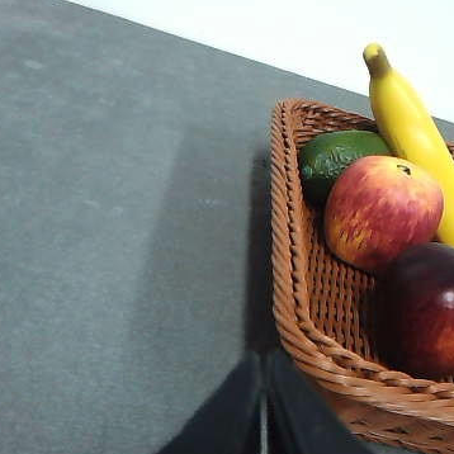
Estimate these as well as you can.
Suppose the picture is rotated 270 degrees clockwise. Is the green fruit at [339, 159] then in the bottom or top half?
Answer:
top
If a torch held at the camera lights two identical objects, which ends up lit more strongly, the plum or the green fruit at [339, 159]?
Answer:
the plum
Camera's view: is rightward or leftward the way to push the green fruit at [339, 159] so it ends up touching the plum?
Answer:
rightward
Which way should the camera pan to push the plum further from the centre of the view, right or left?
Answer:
left
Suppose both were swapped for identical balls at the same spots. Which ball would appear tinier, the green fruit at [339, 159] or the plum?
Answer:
the green fruit
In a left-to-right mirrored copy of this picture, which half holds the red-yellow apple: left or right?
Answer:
left
